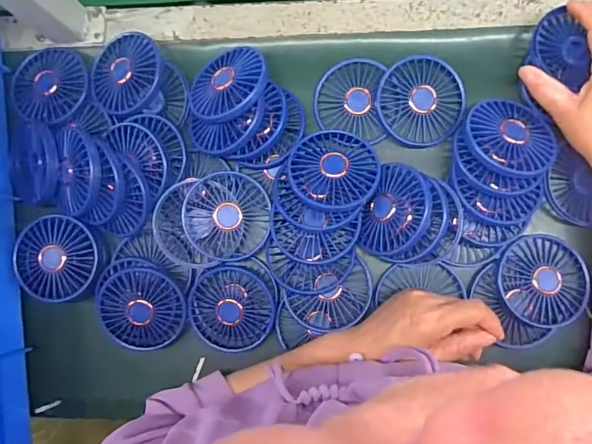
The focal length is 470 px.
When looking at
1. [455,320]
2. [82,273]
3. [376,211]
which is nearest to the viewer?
[455,320]

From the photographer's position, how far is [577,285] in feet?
1.49

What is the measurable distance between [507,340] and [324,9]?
38.1cm

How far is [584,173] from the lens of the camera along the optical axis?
45.2 centimetres

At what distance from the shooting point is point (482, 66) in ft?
1.56

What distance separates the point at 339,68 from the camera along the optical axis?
48.3 centimetres

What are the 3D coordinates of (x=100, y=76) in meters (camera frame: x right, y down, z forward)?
(-0.211, -0.156, 0.512)

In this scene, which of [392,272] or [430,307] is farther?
[392,272]

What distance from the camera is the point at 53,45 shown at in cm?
52.5

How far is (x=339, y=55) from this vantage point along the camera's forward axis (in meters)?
0.50

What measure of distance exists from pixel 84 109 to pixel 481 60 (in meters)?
0.41

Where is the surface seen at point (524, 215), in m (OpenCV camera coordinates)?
(0.216, -0.006, 0.447)

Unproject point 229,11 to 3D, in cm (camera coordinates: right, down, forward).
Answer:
(-7.1, -22.4, 50.7)

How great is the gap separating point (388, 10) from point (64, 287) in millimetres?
441

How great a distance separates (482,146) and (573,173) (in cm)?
10.4

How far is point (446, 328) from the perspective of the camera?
0.39 metres

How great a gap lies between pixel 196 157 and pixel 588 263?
0.41 meters

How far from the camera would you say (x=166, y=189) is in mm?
476

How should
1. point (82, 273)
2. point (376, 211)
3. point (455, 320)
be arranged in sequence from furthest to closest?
point (82, 273), point (376, 211), point (455, 320)

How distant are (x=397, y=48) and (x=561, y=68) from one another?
15.5cm

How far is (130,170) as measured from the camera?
0.47 meters

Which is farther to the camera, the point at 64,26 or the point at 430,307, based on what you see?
the point at 64,26
